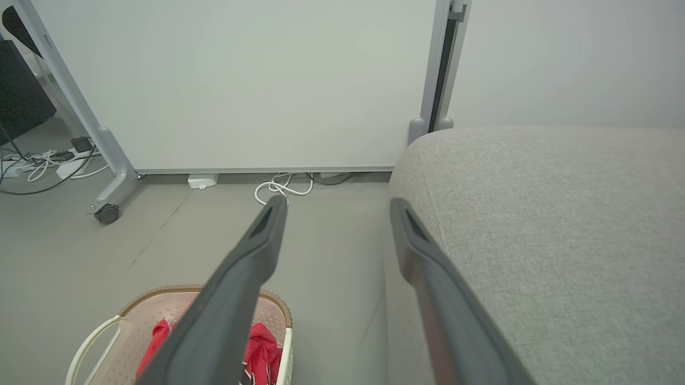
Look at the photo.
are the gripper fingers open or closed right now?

open, holding nothing

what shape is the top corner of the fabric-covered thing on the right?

rounded

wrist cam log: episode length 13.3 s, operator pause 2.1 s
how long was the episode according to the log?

The log gives an episode length of 13.3 s.

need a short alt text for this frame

Gripper above a laundry basket beside a grey upholstered seat

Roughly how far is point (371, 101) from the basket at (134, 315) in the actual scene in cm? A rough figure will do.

66 centimetres.

